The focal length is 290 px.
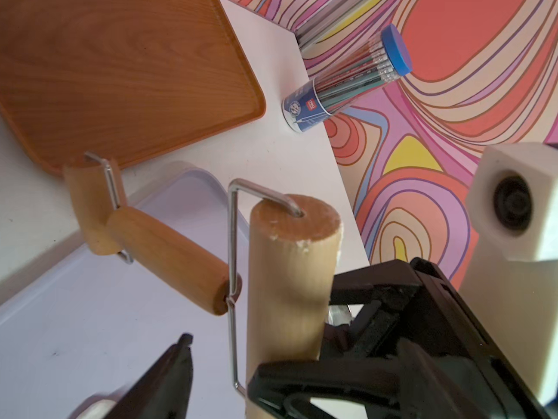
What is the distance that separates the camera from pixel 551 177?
90 millimetres

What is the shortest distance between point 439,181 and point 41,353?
59.8 cm

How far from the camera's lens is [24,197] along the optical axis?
21.5 centimetres

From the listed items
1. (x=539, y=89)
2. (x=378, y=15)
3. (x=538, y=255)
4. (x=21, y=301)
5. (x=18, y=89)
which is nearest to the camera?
(x=538, y=255)

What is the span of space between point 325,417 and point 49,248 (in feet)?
0.709

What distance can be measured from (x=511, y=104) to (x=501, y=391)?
0.524 m

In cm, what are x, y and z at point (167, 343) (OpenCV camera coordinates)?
(-9.7, 11.0, 26.3)

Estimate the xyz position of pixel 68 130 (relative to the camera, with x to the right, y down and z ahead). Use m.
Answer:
(-0.173, -0.062, 0.243)

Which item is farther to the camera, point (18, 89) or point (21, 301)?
point (18, 89)

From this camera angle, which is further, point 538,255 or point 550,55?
point 550,55

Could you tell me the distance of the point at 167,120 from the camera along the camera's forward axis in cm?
31.8

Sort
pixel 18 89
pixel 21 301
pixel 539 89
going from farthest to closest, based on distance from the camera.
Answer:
pixel 539 89 → pixel 18 89 → pixel 21 301

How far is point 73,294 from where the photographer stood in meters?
0.223

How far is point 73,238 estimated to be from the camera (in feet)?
0.758

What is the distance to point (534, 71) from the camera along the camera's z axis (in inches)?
17.21

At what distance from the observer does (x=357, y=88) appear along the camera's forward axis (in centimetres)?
41.8

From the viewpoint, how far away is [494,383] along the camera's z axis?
0.106 metres

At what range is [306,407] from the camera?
11.9 centimetres

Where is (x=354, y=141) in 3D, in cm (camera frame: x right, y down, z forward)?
(17.0, -14.5, 63.7)

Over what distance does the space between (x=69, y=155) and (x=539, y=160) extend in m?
0.299

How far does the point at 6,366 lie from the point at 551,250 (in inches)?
11.41

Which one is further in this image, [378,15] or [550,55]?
[378,15]

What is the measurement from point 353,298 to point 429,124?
0.504 meters
